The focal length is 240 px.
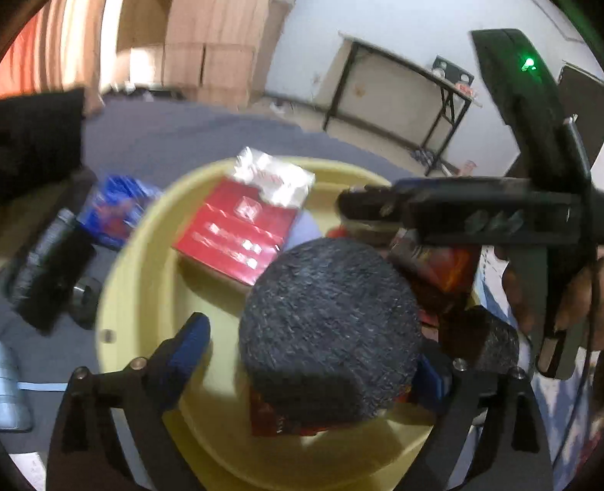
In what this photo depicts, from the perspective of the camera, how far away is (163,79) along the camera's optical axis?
4.051ft

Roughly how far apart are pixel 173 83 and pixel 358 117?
164.0 cm

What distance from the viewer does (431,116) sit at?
1.670m

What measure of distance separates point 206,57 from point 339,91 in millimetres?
1038

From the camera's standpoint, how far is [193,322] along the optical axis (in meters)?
0.099

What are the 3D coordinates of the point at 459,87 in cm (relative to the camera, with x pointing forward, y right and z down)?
(100.6, 106.8, -105.9)

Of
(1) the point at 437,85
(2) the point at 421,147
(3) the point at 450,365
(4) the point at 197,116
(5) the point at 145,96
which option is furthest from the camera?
(2) the point at 421,147

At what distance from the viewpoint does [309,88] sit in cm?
171.8

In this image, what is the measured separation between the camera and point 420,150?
1811 millimetres

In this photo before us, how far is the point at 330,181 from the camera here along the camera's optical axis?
209mm

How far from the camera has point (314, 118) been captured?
1692 millimetres

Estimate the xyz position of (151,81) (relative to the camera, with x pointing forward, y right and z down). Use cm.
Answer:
(123.5, -122.5, -134.9)

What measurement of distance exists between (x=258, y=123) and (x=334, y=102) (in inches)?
62.12

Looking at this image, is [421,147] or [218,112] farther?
[421,147]

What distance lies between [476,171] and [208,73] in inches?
106.09

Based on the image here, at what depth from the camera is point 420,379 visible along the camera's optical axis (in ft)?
0.244

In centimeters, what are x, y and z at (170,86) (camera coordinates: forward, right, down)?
(118.4, -94.0, -115.0)

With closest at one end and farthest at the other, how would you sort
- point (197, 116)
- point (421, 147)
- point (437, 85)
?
point (197, 116)
point (437, 85)
point (421, 147)

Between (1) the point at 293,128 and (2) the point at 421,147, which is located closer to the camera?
(1) the point at 293,128

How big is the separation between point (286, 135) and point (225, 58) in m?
1.528

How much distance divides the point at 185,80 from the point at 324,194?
1841 millimetres

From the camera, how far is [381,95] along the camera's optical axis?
165.7 centimetres
